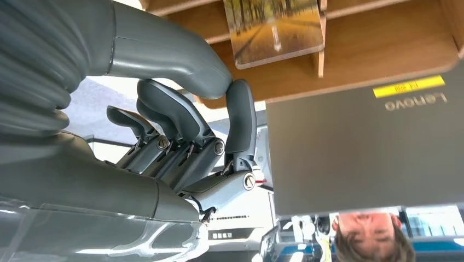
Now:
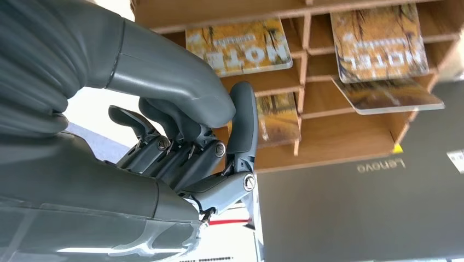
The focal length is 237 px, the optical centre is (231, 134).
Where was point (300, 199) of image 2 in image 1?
[317, 140]
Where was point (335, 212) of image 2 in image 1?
[358, 153]
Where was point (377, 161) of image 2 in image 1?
[411, 97]
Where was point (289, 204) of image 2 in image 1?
[305, 146]
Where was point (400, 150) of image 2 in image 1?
[441, 82]
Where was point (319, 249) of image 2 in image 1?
[339, 192]
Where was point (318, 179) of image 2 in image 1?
[339, 119]
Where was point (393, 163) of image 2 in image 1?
[431, 98]
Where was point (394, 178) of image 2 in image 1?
[431, 114]
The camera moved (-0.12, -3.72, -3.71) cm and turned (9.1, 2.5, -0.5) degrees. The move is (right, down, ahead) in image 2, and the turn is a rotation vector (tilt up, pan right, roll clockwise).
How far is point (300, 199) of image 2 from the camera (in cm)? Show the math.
In image 1: (317, 140)
Lens distortion: small
Without the rotation = (317, 140) rotated by (-9.1, -2.5, 0.5) degrees = (307, 178)
Shift in y = 178 - 199 = -21 px
Pixels from centre = 178 - 134 = 44 px
Depth = (focal length · move down - pixels from centre · move ahead) / shift = (237 · (-3.72) - 44 · (-3.71)) / (-21) = (-881.64 - (-163.24)) / (-21) = -718.4 / (-21) = 34.2 cm
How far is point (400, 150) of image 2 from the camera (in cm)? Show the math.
In image 1: (441, 82)
Lens distortion: small
Without the rotation = (441, 82) rotated by (-9.1, -2.5, 0.5) degrees = (419, 123)
Shift in y = 123 - 150 = -27 px
Pixels from centre = 123 - 134 = -11 px
Depth = (focal length · move down - pixels from centre · move ahead) / shift = (237 · (-3.72) - (-11) · (-3.71)) / (-27) = (-881.64 - 40.81) / (-27) = -922.45 / (-27) = 34.2 cm
